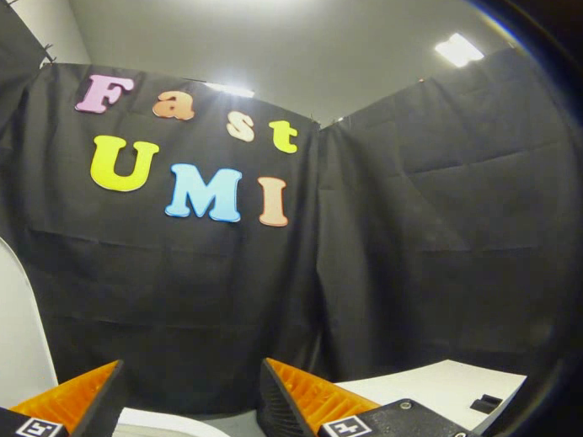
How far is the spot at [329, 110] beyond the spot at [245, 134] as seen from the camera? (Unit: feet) 2.9
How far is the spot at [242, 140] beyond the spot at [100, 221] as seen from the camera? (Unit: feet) 1.8
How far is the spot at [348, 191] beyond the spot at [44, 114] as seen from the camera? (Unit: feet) 2.2
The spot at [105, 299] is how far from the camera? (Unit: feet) 2.7
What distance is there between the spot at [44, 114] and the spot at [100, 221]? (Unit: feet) 2.4
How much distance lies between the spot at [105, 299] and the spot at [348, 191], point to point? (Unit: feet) 4.3
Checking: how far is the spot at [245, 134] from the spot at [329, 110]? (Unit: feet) 4.1
